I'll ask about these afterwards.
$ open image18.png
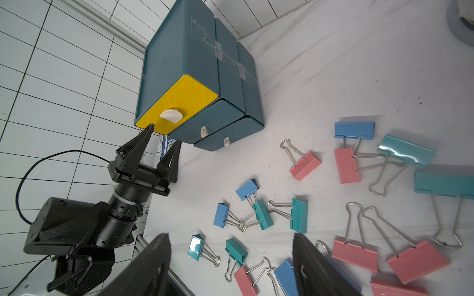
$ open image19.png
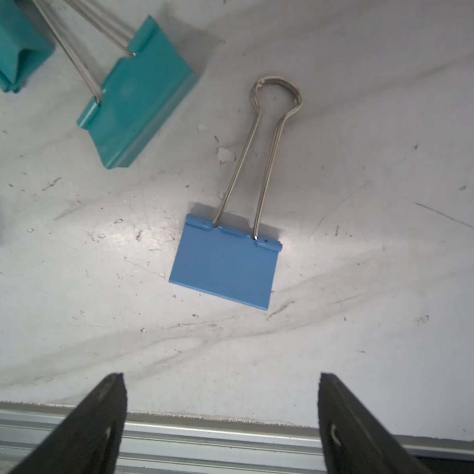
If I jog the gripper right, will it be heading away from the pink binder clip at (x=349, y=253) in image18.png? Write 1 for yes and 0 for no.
0
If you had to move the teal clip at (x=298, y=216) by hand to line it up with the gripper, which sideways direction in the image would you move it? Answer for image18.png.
left
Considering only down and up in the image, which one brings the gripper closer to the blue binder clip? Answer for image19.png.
up
